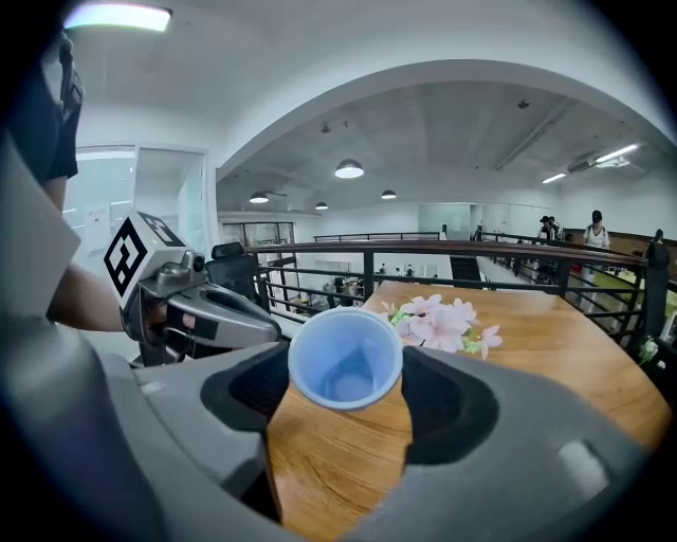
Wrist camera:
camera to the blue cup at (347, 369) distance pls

Roughly 10.1 centimeters.

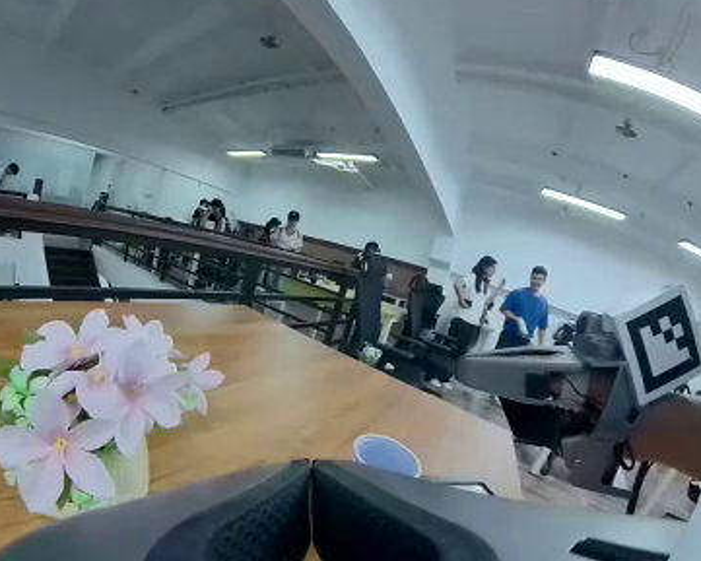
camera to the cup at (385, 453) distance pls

Roughly 30.2 centimeters.

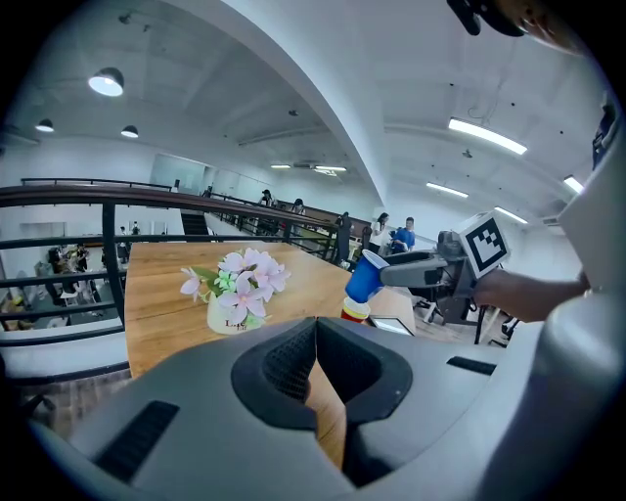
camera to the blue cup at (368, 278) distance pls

Roughly 22.0 centimeters.

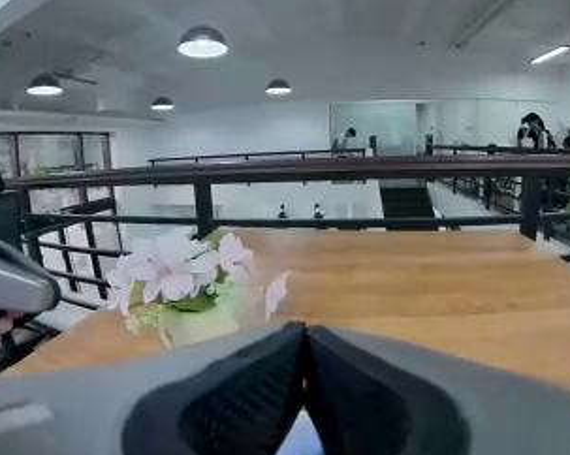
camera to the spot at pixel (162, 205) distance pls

Roughly 610.6 centimeters.

